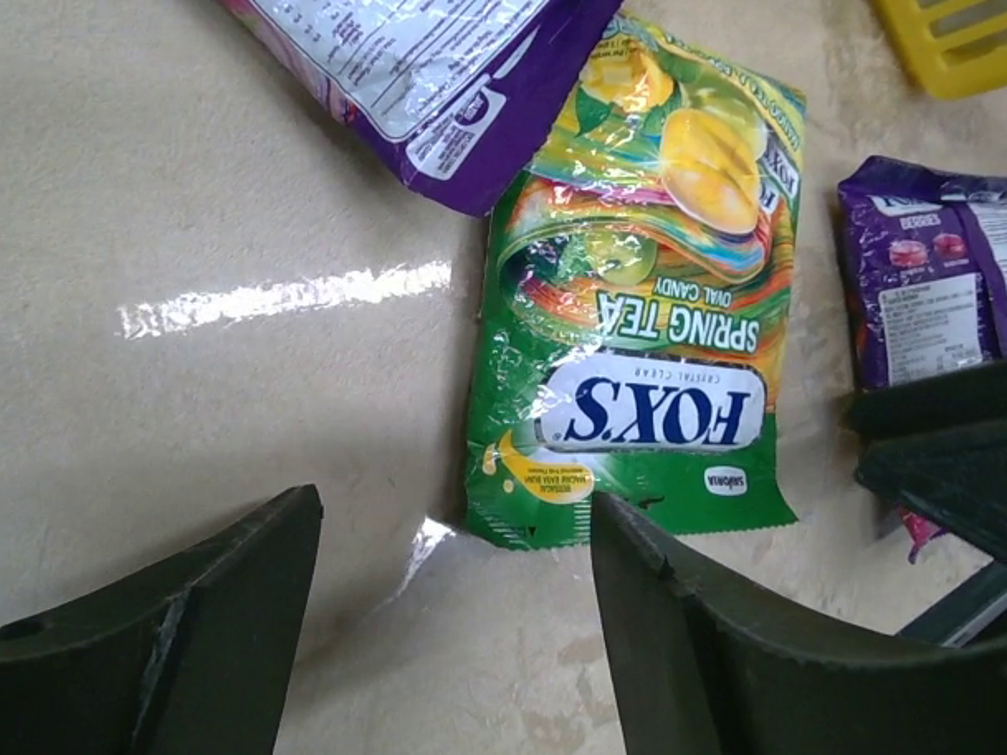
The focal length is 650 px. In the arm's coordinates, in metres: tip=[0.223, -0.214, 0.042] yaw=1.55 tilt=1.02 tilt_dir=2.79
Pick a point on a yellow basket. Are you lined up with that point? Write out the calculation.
Yellow basket: at (949, 42)
Where the gripper would land if it went straight down: (403, 500)
Gap right in the picture ≈ 0.239 m
Gap up in the picture ≈ 0.194 m
Picture right, in the arm's axes = (cos(yaw), sin(yaw)) = (cos(1.55), sin(1.55)) = (0.021, 1.000)
Picture up, in the arm's axes = (-sin(yaw), cos(yaw)) = (-1.000, 0.021)
Move = gap right × picture right + gap up × picture up = 0.239 × (0.021, 1.000) + 0.194 × (-1.000, 0.021) = (-0.189, 0.243) m
Goal = tip + move = (0.223, -0.214) + (-0.189, 0.243) = (0.034, 0.029) m
Distance to move = √((-0.189)² + 0.243²) = 0.308 m
Lined up (within 0.02 m)? 0.308 ≥ 0.02, so no
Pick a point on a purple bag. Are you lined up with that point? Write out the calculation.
Purple bag: at (925, 230)
Where the gripper would land if it went straight down: (403, 500)
Gap right in the picture ≈ 0.222 m
Gap up in the picture ≈ 0.109 m
Picture right, in the arm's axes = (cos(yaw), sin(yaw)) = (cos(1.55), sin(1.55)) = (0.021, 1.000)
Picture up, in the arm's axes = (-sin(yaw), cos(yaw)) = (-1.000, 0.021)
Move = gap right × picture right + gap up × picture up = 0.222 × (0.021, 1.000) + 0.109 × (-1.000, 0.021) = (-0.104, 0.224) m
Goal = tip + move = (0.223, -0.214) + (-0.104, 0.224) = (0.119, 0.010) m
Distance to move = √((-0.104)² + 0.224²) = 0.247 m
Lined up (within 0.02 m)? 0.247 ≥ 0.02, so no
